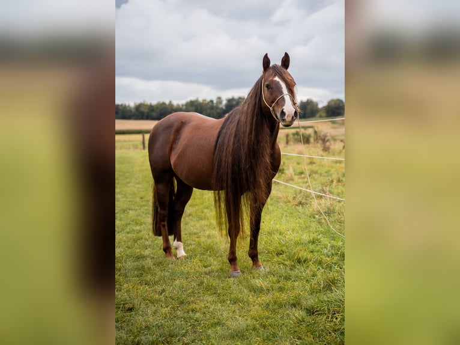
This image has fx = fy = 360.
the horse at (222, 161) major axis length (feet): 7.4
